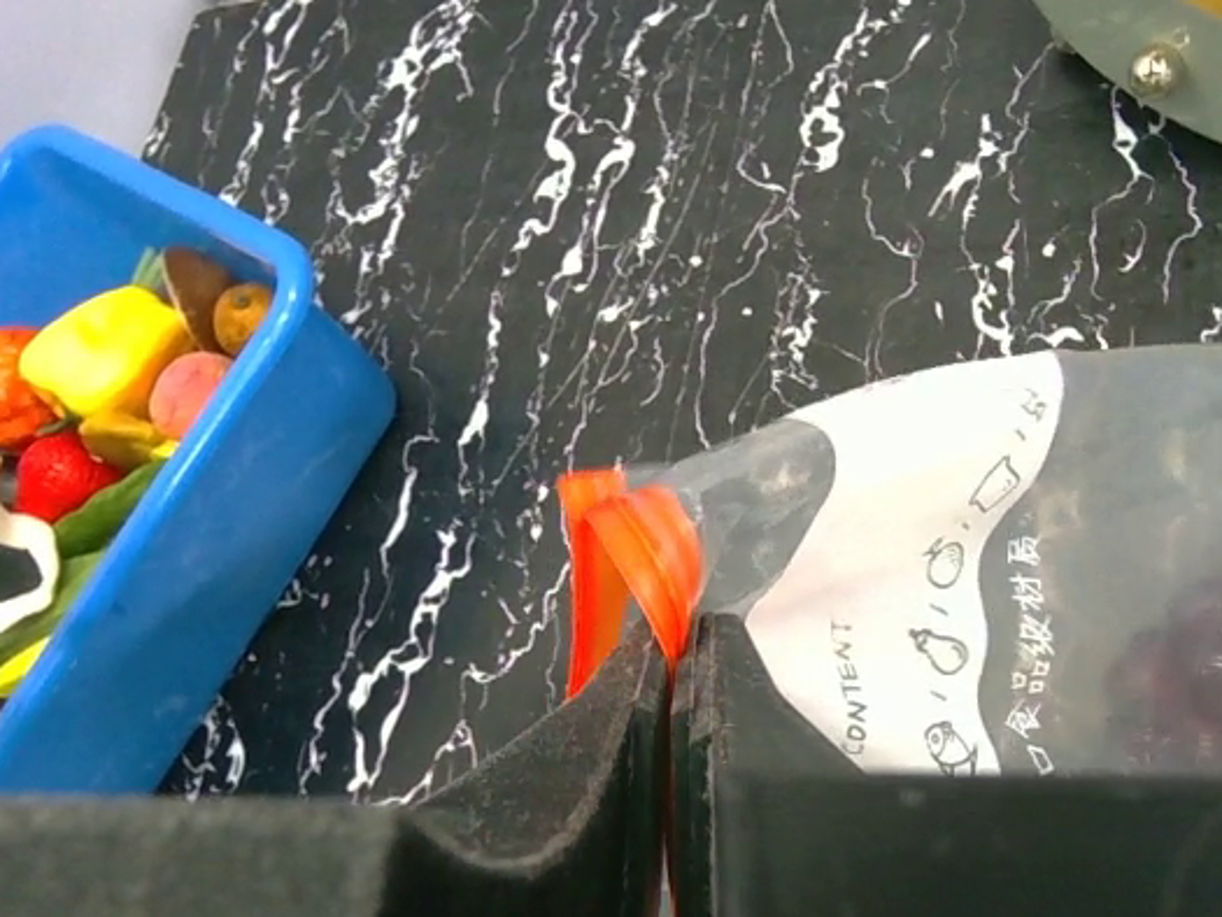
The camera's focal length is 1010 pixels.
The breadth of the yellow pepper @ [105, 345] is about 61 millimetres.
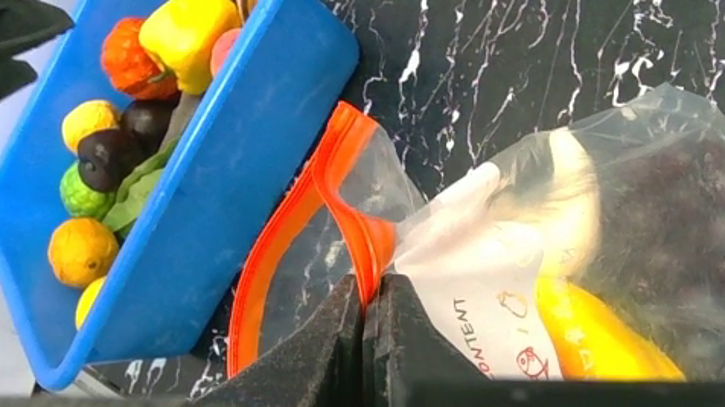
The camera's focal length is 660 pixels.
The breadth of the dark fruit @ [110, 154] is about 53 millimetres.
